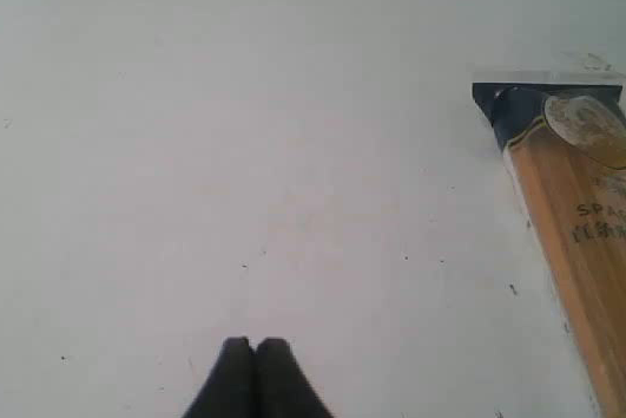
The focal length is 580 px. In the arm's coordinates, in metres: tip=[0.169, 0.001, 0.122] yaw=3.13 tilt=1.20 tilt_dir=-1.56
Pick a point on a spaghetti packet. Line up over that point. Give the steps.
Spaghetti packet: pixel (580, 228)
Going straight down, the gripper lands: below the picture
Gap right in the picture ~ 0.164 m
Gap up in the picture ~ 0.155 m
Picture right, in the arm's axes = (cos(yaw), sin(yaw)) = (cos(3.13), sin(3.13)) = (-1.000, 0.012)
Picture up, in the arm's axes = (-sin(yaw), cos(yaw)) = (-0.012, -1.000)
Move = gap right * picture right + gap up * picture up = 0.164 * (-1.000, 0.012) + 0.155 * (-0.012, -1.000) = (-0.166, -0.153) m
New position = tip + move = (0.169, 0.001) + (-0.166, -0.153) = (0.003, -0.152) m
Distance to move = sqrt((-0.166)**2 + (-0.153)**2) = 0.226 m
Lined up before the move (within 0.02 m)? 0.226 >= 0.02, so no
